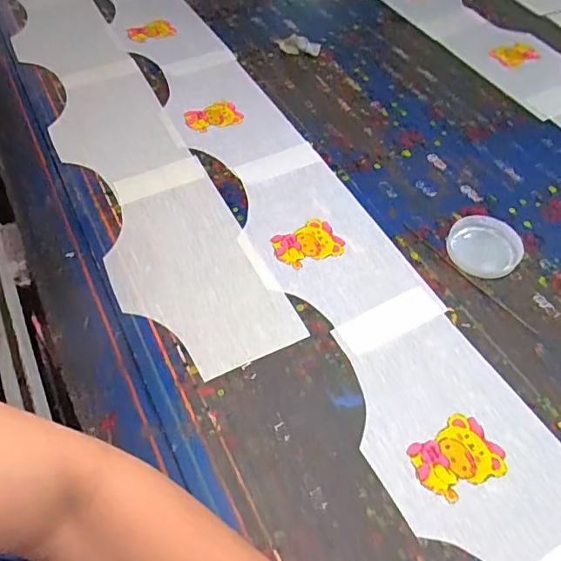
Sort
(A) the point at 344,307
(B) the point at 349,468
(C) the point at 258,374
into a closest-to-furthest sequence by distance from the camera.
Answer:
(B) the point at 349,468
(C) the point at 258,374
(A) the point at 344,307

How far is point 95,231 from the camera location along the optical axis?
66.5cm

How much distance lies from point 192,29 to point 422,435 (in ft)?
2.671

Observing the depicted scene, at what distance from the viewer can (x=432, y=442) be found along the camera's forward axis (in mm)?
502

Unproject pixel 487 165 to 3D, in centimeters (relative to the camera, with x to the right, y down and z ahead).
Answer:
(31.3, -17.4, 75.1)

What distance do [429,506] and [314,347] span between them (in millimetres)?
196

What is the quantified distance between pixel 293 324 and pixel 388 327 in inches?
4.41

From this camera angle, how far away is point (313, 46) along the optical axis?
2.964ft

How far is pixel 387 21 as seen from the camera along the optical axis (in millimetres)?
1002

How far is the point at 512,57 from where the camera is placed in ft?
2.967

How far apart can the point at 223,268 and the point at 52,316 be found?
21.7 centimetres

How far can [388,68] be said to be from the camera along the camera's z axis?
35.86 inches

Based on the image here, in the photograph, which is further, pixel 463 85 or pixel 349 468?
pixel 463 85

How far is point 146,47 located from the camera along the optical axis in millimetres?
908

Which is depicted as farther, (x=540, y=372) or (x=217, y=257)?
(x=217, y=257)

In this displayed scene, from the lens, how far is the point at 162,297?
60.5 cm

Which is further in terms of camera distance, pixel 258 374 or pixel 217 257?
pixel 217 257

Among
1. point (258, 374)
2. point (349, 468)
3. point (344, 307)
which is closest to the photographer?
point (349, 468)

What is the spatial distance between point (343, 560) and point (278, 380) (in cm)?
18.2

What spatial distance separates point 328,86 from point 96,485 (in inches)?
29.73

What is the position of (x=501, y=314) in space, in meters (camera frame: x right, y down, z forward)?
(0.265, 0.041, 0.594)

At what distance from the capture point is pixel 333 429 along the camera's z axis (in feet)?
1.665

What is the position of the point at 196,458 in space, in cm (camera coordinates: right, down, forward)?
(-8.4, 17.9, 49.8)
